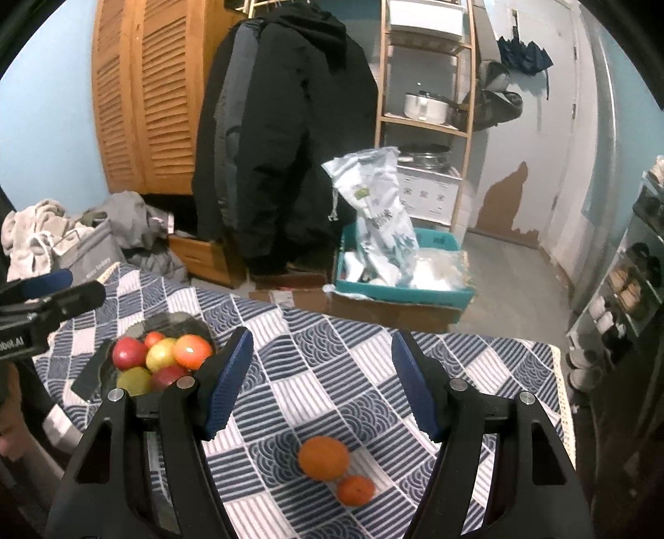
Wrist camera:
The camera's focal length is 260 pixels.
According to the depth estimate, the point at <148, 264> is 86.8 cm from the camera.
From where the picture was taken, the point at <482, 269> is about 122.8 cm away.
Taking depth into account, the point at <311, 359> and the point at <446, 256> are 40.0 cm apart.
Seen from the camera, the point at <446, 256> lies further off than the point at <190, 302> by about 8.1 cm.
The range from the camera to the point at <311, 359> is 40.0 cm.
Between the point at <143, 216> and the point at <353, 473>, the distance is 101.4 cm.
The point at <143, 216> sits 79.4 cm from the camera.
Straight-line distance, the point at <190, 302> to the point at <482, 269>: 139.1 cm.
